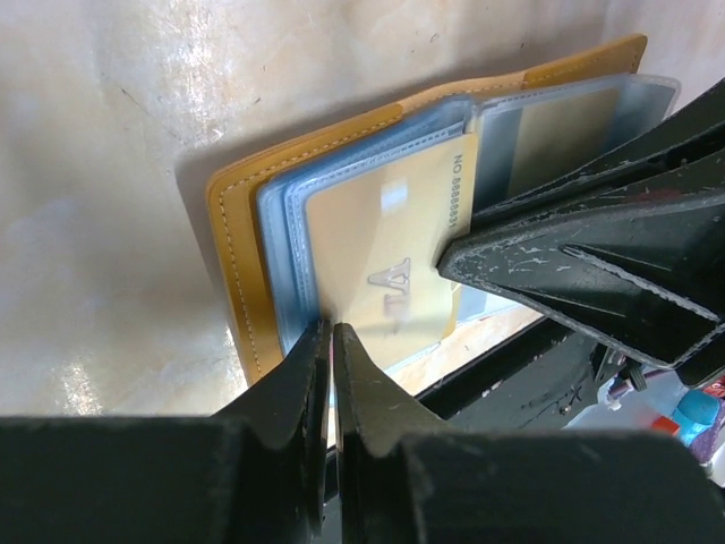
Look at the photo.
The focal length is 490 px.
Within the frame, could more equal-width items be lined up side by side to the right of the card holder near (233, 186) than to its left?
Yes.
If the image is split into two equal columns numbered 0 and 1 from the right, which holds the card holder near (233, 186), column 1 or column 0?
Column 1.
